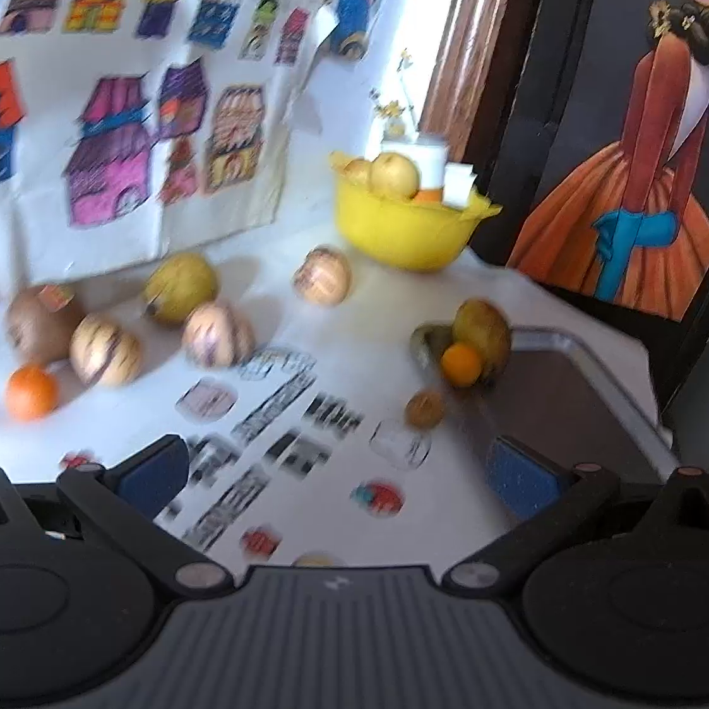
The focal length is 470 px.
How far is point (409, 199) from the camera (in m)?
0.49
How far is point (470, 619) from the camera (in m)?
0.05
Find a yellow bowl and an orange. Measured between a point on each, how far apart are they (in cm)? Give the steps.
Yellow bowl: at (401, 234), depth ≈ 51.3 cm
Orange: at (461, 362), depth ≈ 37.3 cm
Gap in the image plane ≈ 13.5 cm
Depth gap = 51.3 − 37.3 = 14.0 cm
Total distance = √(gap in the image plane² + depth gap²) = √(13.5² + 14.0²) = 19.4 cm
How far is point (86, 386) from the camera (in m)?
0.28
